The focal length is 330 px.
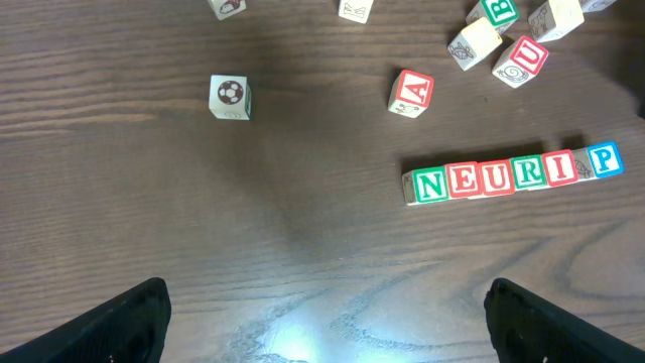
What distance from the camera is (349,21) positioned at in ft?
1.058

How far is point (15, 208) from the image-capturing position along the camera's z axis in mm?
279

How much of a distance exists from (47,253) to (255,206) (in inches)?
7.09

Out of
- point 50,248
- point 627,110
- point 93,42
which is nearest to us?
point 50,248

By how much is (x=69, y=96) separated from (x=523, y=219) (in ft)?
1.439

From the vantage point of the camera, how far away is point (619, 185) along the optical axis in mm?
324

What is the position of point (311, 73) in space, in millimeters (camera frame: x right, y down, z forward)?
(-13, -104, 313)

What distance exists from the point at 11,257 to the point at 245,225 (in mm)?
197

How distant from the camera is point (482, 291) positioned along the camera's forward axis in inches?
11.86

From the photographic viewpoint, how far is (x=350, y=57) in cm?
31.8

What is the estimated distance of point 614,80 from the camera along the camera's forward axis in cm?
33.7

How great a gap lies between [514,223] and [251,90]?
28.0cm

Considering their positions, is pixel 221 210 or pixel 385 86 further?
pixel 385 86

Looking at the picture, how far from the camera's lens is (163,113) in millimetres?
298

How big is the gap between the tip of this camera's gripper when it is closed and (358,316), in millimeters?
215

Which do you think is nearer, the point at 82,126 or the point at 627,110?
the point at 82,126

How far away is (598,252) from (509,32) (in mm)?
235

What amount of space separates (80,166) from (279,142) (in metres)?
0.178

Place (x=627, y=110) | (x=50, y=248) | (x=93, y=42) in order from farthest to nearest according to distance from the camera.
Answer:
(x=627, y=110)
(x=93, y=42)
(x=50, y=248)

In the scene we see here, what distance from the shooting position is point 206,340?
0.912 ft

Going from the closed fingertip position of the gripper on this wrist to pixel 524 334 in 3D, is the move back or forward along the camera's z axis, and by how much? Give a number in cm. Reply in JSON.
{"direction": "back", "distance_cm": 2.1}

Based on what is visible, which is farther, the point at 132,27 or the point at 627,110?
the point at 627,110

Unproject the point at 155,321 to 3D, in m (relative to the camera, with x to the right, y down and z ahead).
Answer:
(-0.048, 0.039, 0.091)

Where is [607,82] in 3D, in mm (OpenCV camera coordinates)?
(292, -103, 337)

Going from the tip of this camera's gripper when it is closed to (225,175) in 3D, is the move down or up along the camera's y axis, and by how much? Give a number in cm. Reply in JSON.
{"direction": "up", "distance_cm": 3.9}

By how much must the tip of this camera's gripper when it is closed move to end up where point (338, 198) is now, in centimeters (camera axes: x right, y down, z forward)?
(1.2, -1.9, 20.6)

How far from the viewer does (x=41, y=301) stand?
27.2cm
